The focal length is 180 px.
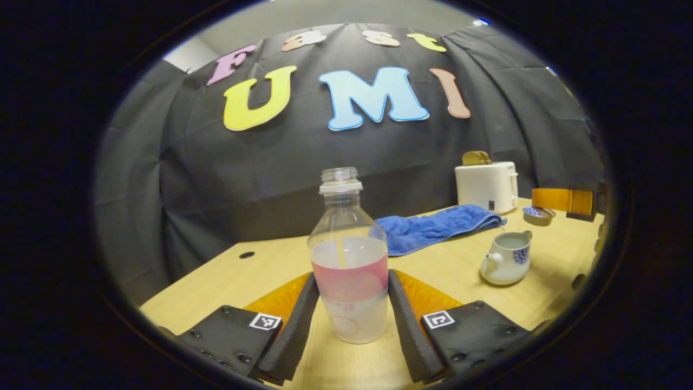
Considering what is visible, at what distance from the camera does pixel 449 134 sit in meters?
0.482

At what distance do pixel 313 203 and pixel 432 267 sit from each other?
1.354 ft

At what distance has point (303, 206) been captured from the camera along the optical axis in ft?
1.813

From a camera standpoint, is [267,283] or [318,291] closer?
[318,291]

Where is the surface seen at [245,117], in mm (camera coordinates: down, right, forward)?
(-344, -383, 505)

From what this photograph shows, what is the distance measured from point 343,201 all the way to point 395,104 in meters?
0.564

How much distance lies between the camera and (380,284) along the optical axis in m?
0.106

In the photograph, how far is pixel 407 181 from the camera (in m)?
0.546

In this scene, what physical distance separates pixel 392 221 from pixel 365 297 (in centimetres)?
32.6

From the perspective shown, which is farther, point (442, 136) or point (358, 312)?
point (442, 136)

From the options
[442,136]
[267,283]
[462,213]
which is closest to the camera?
[267,283]

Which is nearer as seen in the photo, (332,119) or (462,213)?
(462,213)

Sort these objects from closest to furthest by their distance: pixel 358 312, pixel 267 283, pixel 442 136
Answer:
pixel 358 312 → pixel 267 283 → pixel 442 136

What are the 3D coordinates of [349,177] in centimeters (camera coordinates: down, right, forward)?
(-1.4, 0.2, 10.8)

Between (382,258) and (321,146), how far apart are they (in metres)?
0.492

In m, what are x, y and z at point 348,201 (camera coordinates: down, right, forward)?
(0.003, 0.001, 0.108)

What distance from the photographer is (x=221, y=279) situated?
1.012ft

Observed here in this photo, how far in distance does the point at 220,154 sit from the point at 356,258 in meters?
0.699

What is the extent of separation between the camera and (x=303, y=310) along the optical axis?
0.260ft

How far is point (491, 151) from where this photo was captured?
42.7 centimetres

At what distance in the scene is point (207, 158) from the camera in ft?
1.727

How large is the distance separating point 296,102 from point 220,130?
34.6cm

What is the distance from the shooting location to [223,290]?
0.258m
